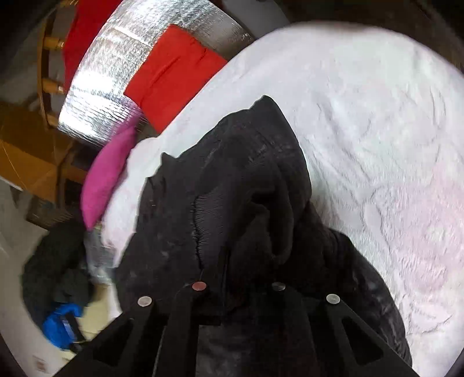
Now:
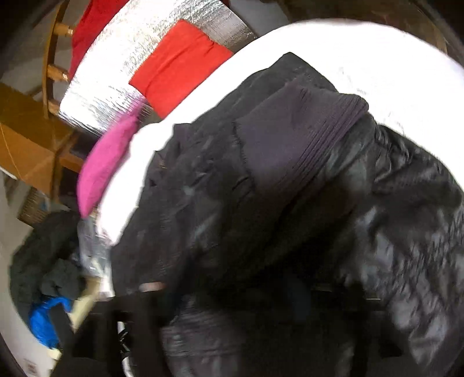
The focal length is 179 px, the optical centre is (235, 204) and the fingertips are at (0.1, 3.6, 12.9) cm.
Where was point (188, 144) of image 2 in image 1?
[170, 188]
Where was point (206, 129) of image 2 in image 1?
[184, 178]
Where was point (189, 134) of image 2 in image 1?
[173, 172]
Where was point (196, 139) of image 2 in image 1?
[175, 189]
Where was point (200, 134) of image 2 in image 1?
[179, 182]
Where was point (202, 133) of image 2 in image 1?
[181, 182]
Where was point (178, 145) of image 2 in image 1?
[164, 182]
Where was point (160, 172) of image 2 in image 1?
[150, 208]
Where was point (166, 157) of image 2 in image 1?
[155, 190]
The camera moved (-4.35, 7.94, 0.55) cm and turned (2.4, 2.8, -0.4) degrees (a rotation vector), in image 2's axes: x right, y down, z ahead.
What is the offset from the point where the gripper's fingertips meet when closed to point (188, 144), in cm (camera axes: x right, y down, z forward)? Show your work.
In image 1: (170, 188)
Lens distortion: small
Without the rotation = (170, 188) rotated by (-2.4, -2.8, 0.4) degrees = (160, 195)
Disparity in y = 195 − 144 = 51 px
Pixels from centre = 195 − 204 = -9 px
Depth = (focal length × move down − pixels from centre × move ahead) ÷ disparity = (179 × 7.94 − (-9) × 0.55) ÷ 51 = (1421.26 − (-4.95)) ÷ 51 = 1426.21 ÷ 51 = 28.0 cm
Right of the camera ≈ -7.9 cm
Down from the camera ≈ -10.1 cm
Offset = (right, down, depth) − fingertips = (-7.9, -10.1, 28.0) − (0.1, 3.6, 12.9) = (-8.0, -13.7, 15.1) cm
If I closed now, would that point be between the fingertips? no
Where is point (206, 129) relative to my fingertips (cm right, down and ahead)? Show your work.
In image 1: (184, 178)
Lens distortion: too large to triangulate
Depth ≈ 24.4 cm
Right of the camera ≈ -4.3 cm
Down from the camera ≈ -11.0 cm
Offset = (right, down, depth) − fingertips = (-4.3, -11.0, 24.4) − (0.1, 3.6, 12.9) = (-4.4, -14.6, 11.5) cm
If I closed now, would that point be between the fingertips? no
